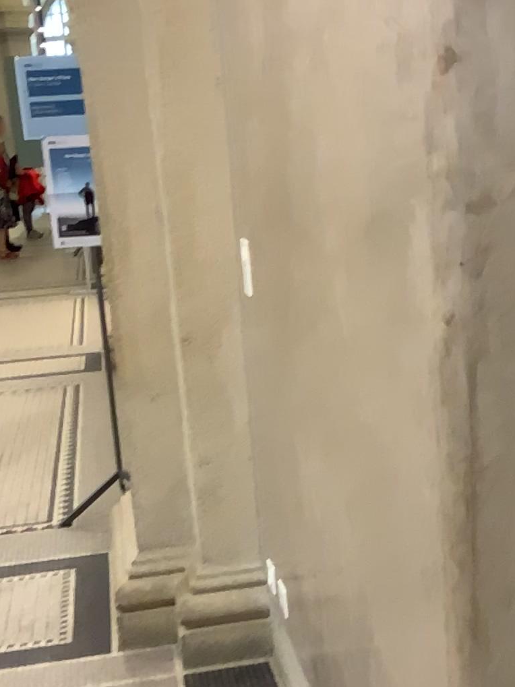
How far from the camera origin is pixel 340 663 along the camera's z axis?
6.64 ft

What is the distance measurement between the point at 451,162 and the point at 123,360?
2200 mm

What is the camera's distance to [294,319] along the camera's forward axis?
6.99 feet

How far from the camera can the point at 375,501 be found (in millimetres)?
1587

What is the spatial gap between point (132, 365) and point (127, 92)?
0.78 metres

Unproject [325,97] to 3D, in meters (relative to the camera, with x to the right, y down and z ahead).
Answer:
(0.10, -0.37, 1.67)

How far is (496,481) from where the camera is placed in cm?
121

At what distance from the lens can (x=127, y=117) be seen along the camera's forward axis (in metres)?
3.02

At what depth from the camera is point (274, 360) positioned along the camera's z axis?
2.41 metres

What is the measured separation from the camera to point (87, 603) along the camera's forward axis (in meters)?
3.58

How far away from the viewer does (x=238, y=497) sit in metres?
3.08

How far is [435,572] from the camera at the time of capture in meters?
1.28

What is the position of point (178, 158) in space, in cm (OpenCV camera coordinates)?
(-21, -50, 296)

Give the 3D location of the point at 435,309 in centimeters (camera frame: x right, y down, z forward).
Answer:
(20, -4, 120)
